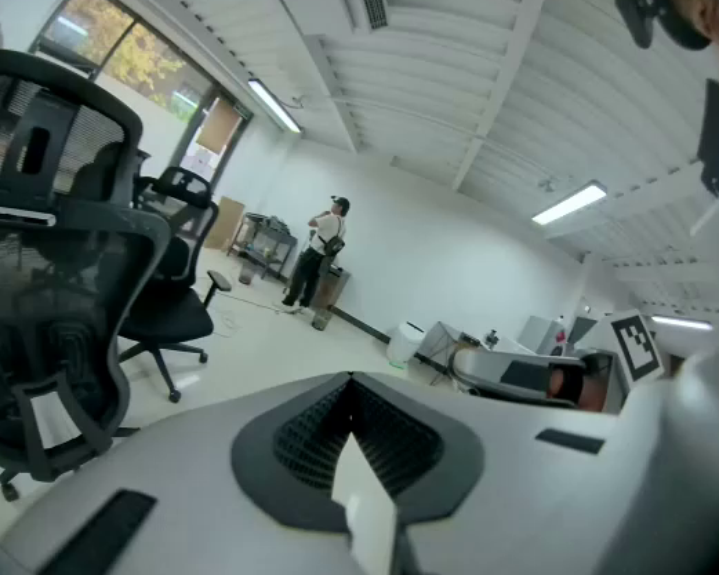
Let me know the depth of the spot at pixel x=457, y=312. The camera is 320.5 centimetres from the spot at pixel x=457, y=312.
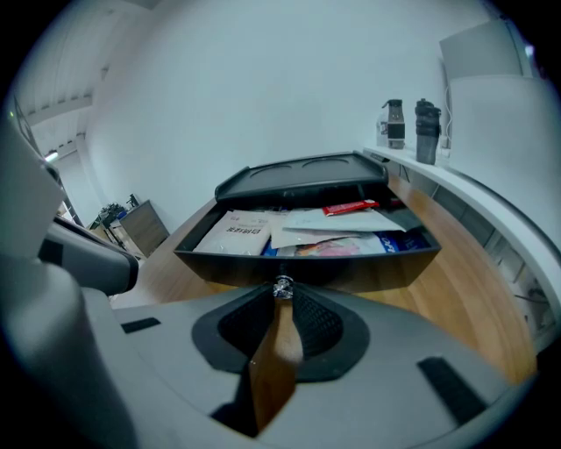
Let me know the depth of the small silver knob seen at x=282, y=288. The camera is 10.4 centimetres from the small silver knob seen at x=282, y=288.
